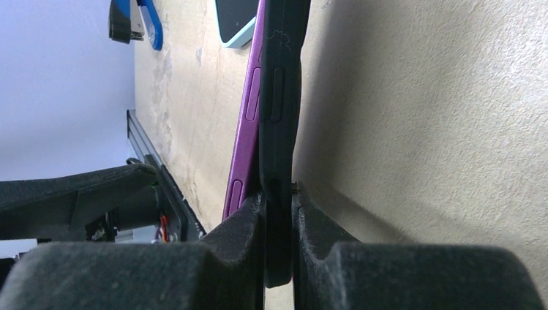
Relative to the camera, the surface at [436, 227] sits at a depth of 12.2 centimeters.
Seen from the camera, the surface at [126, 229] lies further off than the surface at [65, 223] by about 27.4 centimeters.
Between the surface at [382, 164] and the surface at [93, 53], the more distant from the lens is the surface at [93, 53].
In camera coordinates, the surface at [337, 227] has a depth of 9.1 centimeters.
